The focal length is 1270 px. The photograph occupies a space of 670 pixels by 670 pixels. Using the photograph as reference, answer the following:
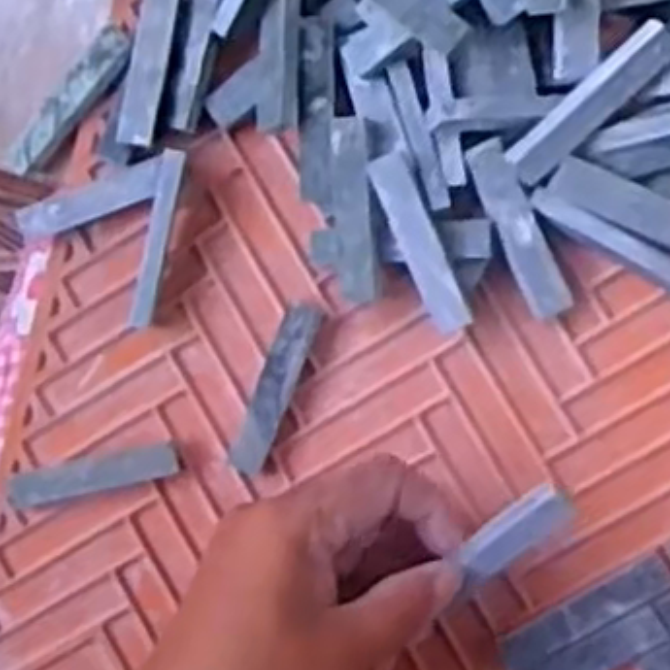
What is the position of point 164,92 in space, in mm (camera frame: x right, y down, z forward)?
(-61, -86, 455)

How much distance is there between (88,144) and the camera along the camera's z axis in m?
0.47

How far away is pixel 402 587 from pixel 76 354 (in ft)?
0.50

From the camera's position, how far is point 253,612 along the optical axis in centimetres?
37.3

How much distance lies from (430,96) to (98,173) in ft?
0.41

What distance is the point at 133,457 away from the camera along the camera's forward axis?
45.7 cm

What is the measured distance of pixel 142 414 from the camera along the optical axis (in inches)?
18.14

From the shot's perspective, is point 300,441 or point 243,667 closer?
point 243,667

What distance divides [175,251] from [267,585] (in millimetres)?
144

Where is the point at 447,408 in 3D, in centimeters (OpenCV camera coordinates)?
(3.9, 2.6, 45.5)

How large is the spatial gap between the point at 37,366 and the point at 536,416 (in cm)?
18.0

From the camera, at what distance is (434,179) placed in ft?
1.45

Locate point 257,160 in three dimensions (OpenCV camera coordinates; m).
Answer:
(-0.028, -0.063, 0.463)

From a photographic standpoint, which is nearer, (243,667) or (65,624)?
(243,667)

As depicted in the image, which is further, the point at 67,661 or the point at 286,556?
the point at 67,661

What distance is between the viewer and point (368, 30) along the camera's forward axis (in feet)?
1.48

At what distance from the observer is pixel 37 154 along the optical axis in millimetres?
461

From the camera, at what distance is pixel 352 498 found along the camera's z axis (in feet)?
1.30

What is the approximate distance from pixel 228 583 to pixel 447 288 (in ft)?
0.42

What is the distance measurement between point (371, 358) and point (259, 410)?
0.148ft

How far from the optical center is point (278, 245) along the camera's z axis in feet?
1.52
